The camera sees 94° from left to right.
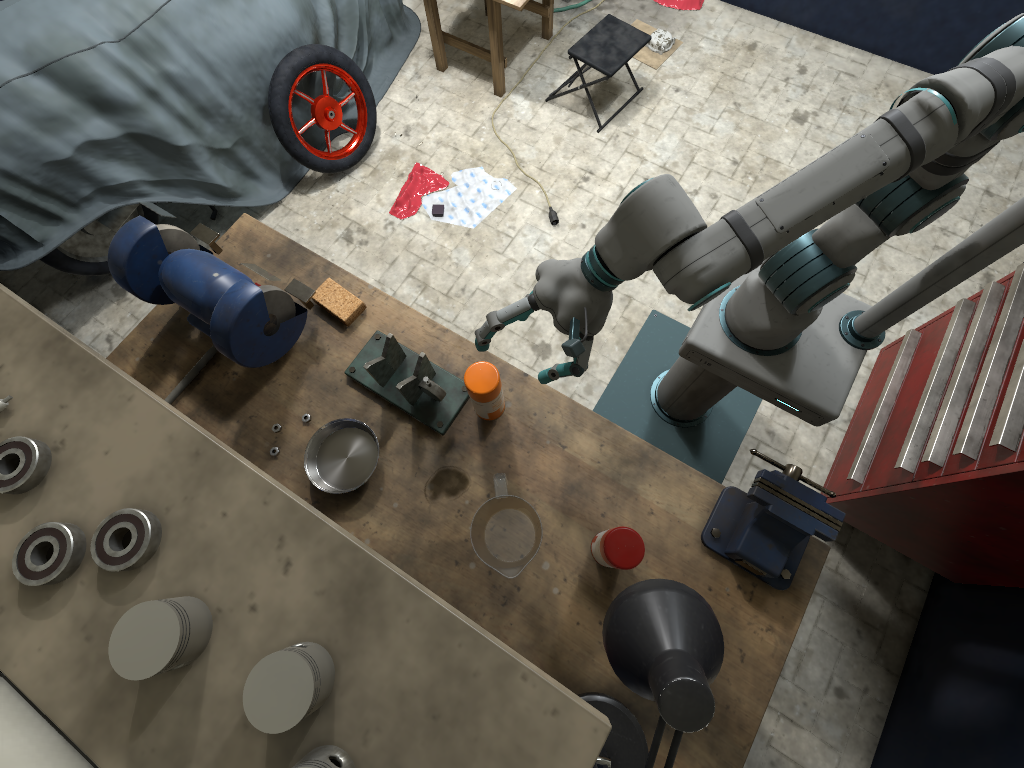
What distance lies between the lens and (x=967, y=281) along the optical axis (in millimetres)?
2033

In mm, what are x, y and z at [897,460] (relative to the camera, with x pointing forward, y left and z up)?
(1280, -1028, -204)

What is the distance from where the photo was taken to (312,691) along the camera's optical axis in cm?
34.9

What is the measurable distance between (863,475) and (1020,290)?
0.60m

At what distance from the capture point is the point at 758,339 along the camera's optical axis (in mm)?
967

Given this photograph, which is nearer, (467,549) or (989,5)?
(467,549)

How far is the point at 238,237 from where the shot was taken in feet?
3.87

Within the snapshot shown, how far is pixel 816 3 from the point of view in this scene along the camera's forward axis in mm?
2440

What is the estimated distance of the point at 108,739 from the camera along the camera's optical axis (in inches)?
14.89

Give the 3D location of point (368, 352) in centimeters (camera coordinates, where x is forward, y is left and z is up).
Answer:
(104.2, 31.1, 6.8)

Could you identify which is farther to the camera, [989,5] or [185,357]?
[989,5]

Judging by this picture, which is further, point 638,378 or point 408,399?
point 638,378

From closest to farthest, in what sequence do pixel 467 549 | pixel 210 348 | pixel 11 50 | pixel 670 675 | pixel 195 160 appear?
pixel 670 675, pixel 467 549, pixel 210 348, pixel 11 50, pixel 195 160

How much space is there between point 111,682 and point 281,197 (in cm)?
236.2

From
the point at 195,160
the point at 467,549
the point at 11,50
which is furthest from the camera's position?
the point at 195,160

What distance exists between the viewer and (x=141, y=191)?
186.5cm

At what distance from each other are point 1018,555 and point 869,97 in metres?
2.26

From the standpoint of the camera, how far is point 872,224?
73.1cm

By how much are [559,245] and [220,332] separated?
1.59m

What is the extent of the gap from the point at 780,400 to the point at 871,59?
102.10 inches

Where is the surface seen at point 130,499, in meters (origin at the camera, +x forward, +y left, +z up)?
(0.441, 0.350, -0.106)

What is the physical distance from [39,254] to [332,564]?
2178 millimetres

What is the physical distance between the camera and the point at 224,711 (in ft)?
1.25
